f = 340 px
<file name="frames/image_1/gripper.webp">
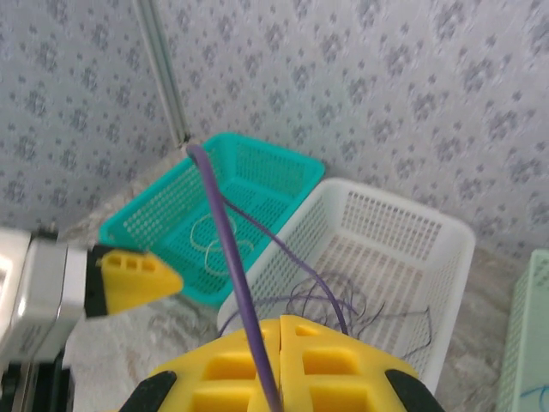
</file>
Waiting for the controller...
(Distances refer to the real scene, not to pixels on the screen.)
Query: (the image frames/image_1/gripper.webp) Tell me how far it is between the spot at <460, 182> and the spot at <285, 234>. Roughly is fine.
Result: The 3D distance between the spot at <460, 182> and the spot at <285, 234> comes to 0.33 meters.
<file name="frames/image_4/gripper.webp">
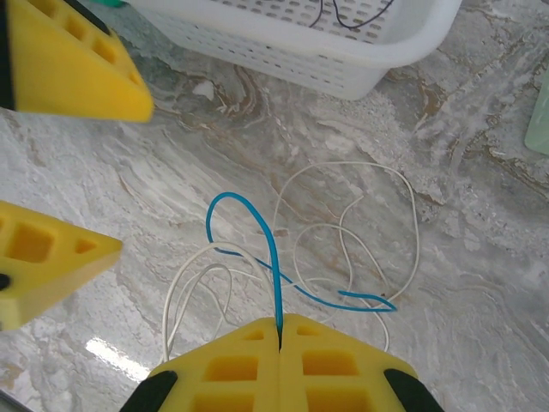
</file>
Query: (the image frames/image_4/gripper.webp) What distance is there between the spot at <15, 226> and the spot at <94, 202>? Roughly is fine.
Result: A string stretched from the spot at <15, 226> to the spot at <94, 202> would measure 0.22 meters.
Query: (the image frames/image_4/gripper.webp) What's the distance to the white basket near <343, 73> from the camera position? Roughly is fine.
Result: Seen from the camera, the white basket near <343, 73> lies at a depth of 0.23 meters.
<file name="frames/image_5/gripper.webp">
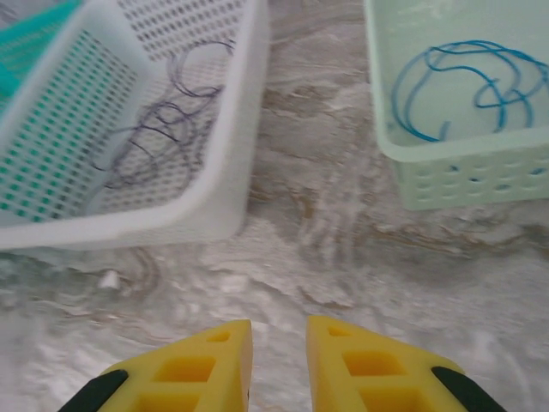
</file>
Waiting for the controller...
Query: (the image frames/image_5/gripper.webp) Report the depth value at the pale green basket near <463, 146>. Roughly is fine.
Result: The estimated depth of the pale green basket near <463, 146> from the camera is 0.16 meters.
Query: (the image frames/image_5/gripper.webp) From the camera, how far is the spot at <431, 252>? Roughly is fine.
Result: The camera is separated from the spot at <431, 252> by 0.22 meters.
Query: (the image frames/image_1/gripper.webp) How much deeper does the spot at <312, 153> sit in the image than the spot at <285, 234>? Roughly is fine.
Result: The front-to-back separation from the spot at <285, 234> back to the spot at <312, 153> is 0.21 meters.
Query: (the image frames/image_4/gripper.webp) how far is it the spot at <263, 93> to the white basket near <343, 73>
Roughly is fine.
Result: The distance separating the spot at <263, 93> and the white basket near <343, 73> is roughly 0.09 meters.
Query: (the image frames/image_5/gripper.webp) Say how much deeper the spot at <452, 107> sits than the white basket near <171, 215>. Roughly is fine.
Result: The spot at <452, 107> is more remote from the camera than the white basket near <171, 215> by 0.09 meters.
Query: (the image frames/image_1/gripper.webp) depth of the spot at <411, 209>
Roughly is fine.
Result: Measured from the camera, the spot at <411, 209> is 0.56 meters away.
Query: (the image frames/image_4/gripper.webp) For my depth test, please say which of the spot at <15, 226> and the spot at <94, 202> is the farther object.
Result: Of the spot at <15, 226> and the spot at <94, 202>, the camera is farther from the spot at <94, 202>.
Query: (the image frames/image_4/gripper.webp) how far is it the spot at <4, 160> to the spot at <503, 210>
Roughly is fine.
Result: The distance of the spot at <4, 160> from the spot at <503, 210> is about 0.43 meters.
